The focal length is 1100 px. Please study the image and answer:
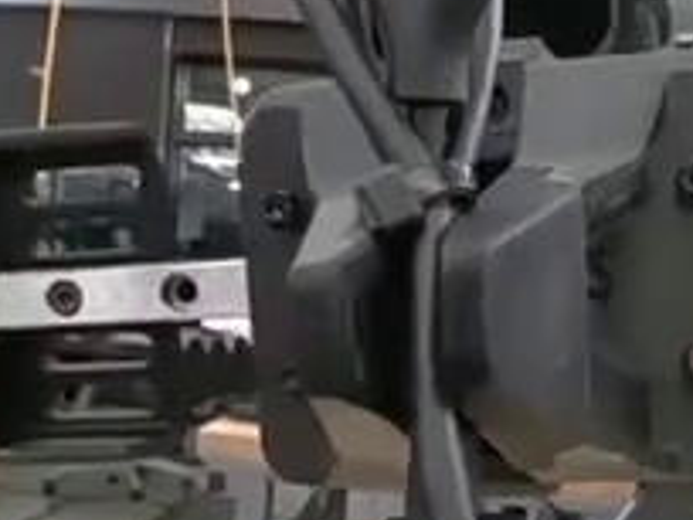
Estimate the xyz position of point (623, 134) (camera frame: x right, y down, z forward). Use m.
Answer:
(0.036, -0.016, 0.144)

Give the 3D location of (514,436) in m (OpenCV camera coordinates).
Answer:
(0.018, 0.019, 0.116)

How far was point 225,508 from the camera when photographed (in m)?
2.56

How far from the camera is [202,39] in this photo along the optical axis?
471.9 centimetres

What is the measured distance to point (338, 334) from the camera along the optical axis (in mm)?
113

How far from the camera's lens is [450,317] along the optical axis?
0.11 meters

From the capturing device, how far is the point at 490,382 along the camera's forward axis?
10.8 centimetres

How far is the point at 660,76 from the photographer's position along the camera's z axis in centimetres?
14.5

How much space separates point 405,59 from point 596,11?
7.7cm

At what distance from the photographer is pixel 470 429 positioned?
110mm

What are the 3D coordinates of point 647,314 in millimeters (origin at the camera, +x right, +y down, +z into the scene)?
(40, 8, 146)

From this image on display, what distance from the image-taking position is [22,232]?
181 mm

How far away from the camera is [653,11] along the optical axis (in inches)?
7.43
